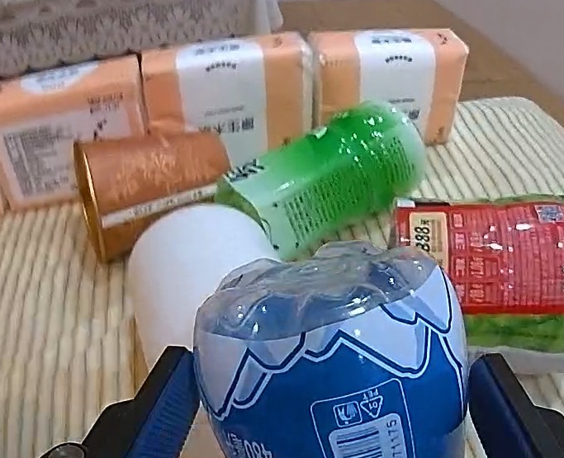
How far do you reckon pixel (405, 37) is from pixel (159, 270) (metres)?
Close to 0.244 meters.
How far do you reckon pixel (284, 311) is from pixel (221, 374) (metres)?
Straight line: 0.019 meters.
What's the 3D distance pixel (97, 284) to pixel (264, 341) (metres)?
Around 0.219 meters.
